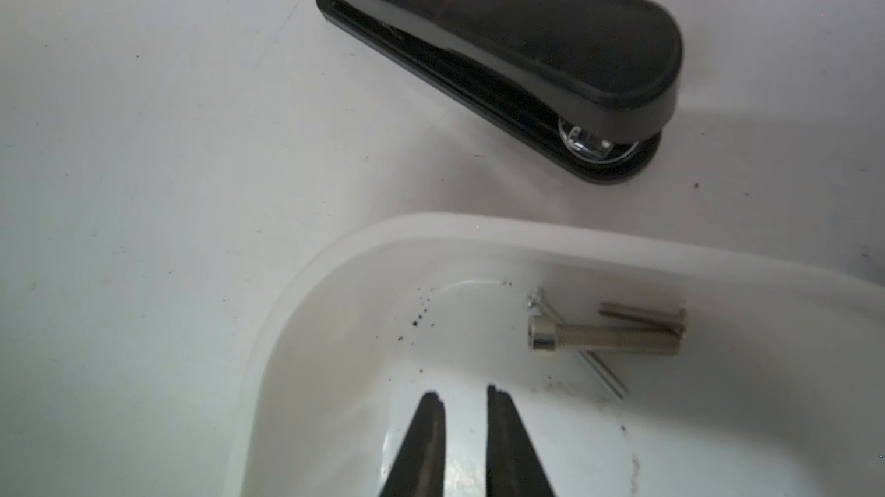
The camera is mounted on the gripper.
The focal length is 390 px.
Q: The black stapler seen at (553, 51) within 5.9 inches of the fingers' ends? (yes/no)
A: yes
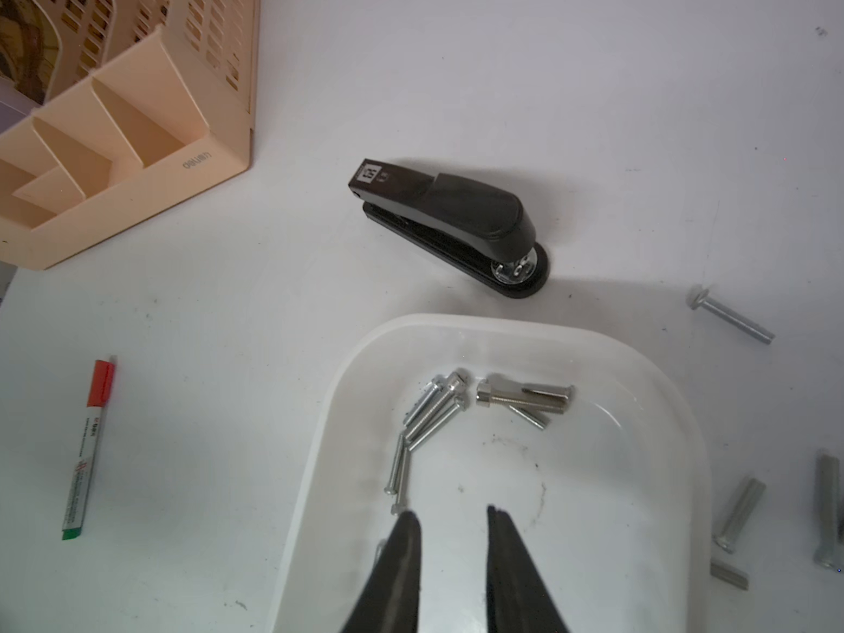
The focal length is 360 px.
Q: The black stapler within 10 inches of the fingers' ends? (yes/no)
A: yes
